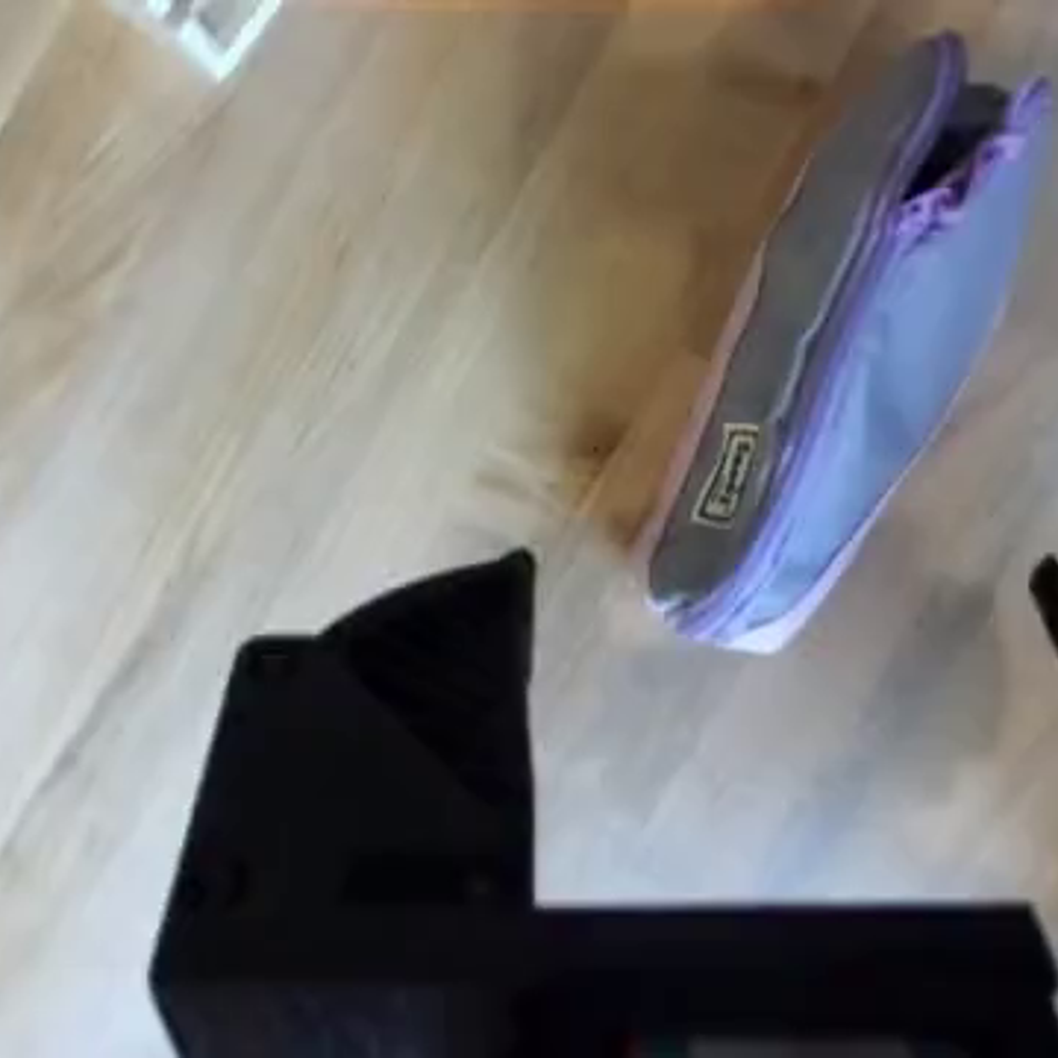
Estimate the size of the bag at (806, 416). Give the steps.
Physical size: about 21.9 cm
Endpoints: (688, 635), (987, 86)
Size in the image = sqrt((987 - 688)^2 + (635 - 86)^2) = 625 px
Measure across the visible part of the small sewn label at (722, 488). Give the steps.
Physical size: about 3.7 cm
Endpoints: (711, 524), (744, 423)
Size in the image = sqrt((744 - 711)^2 + (524 - 423)^2) = 106 px
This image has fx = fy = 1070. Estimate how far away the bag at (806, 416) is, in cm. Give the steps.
Distance from the camera = focal length * physical size / size in the image = 1070 * 21.9 / 625 = 37.5 cm
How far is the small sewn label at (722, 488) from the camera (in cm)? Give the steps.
Distance from the camera = focal length * physical size / size in the image = 1070 * 3.7 / 106 = 37.3 cm
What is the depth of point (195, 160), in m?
0.48
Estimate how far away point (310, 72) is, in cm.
47.9
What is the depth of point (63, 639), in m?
0.48
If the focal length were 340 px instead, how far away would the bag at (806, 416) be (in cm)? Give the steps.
Distance from the camera = focal length * physical size / size in the image = 340 * 21.9 / 625 = 11.9 cm
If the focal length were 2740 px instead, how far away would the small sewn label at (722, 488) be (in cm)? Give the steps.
Distance from the camera = focal length * physical size / size in the image = 2740 * 3.7 / 106 = 95.6 cm
